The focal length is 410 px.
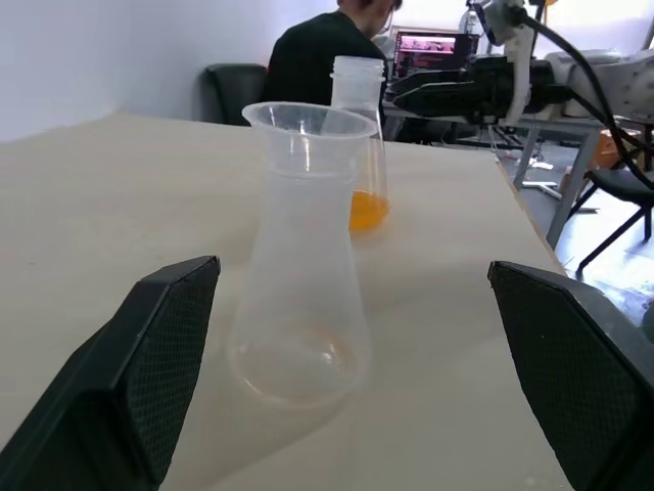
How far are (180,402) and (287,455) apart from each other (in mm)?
133

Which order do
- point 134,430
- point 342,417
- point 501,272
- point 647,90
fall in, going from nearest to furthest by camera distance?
point 134,430 → point 501,272 → point 342,417 → point 647,90

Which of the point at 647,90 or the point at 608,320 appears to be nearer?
the point at 608,320

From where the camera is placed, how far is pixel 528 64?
0.32 meters

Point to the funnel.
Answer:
(309, 123)

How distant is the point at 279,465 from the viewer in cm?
18.3

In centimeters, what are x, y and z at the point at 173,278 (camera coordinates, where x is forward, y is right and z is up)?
(7.5, -2.9, -0.6)

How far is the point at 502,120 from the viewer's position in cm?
34.0

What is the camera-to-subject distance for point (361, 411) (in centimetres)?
21.1

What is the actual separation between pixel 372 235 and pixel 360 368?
180mm

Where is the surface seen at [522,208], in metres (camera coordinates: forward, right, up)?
(0.518, 0.253, 0.050)

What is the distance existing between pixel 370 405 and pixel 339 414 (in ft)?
0.06

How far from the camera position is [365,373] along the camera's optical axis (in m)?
0.23

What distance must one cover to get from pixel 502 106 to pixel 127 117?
2.365 feet

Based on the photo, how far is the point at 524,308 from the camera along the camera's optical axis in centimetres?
8.5

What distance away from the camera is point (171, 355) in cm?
7.1

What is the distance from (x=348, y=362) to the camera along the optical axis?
9.30 inches

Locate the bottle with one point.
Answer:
(298,297)

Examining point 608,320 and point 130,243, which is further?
point 130,243
